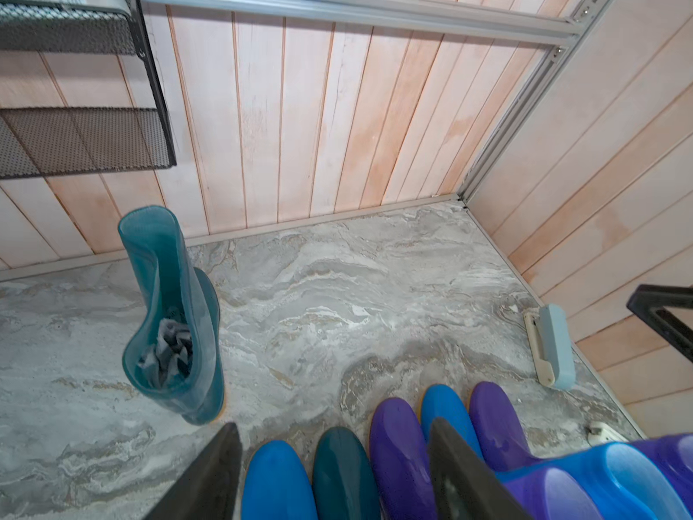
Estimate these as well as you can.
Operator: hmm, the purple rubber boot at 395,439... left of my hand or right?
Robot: My answer: right.
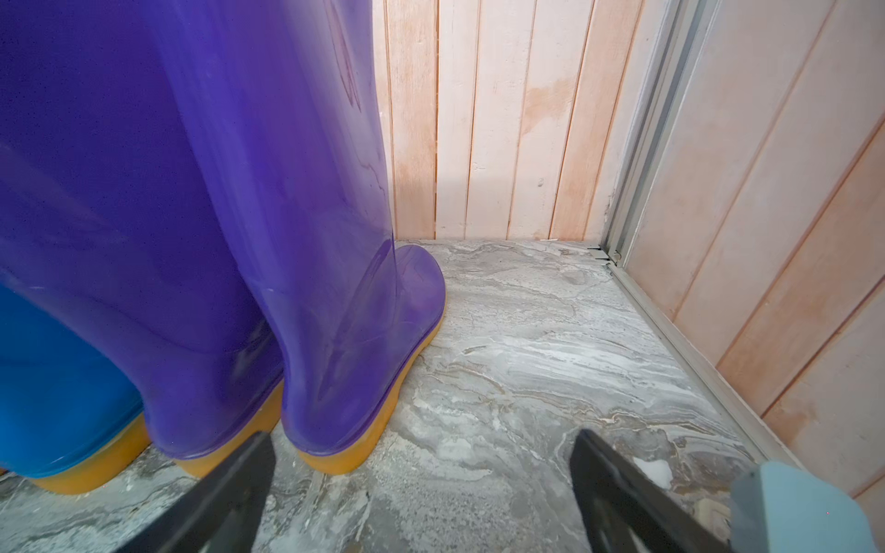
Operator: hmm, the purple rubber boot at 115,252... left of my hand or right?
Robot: My answer: left.
